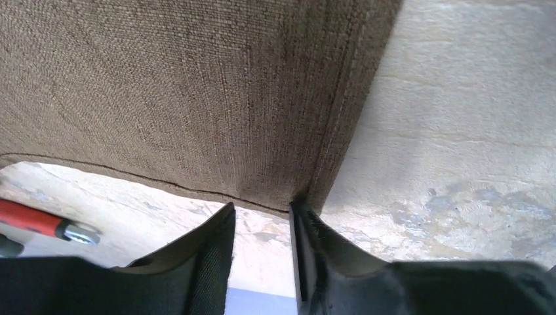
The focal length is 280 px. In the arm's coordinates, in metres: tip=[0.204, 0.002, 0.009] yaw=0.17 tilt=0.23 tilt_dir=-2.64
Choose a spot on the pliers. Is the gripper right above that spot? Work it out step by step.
Pliers: pixel (21, 216)
Where the gripper would land: (269, 200)
Gap right in the picture ≈ -0.232 m
Gap up in the picture ≈ -0.100 m
Picture right, in the arm's axes = (cos(yaw), sin(yaw)) = (cos(0.17), sin(0.17)) = (0.986, 0.169)
Picture up, in the arm's axes = (-sin(yaw), cos(yaw)) = (-0.169, 0.986)
Move = gap right × picture right + gap up × picture up = -0.232 × (0.986, 0.169) + (-0.100) × (-0.169, 0.986) = (-0.212, -0.138) m
Target = tip + move = (0.204, 0.002) + (-0.212, -0.138) = (-0.008, -0.136) m
Length of the move = √((-0.212)² + (-0.138)²) = 0.253 m
Lined up (within 0.02 m)? 0.253 ≥ 0.02, so no
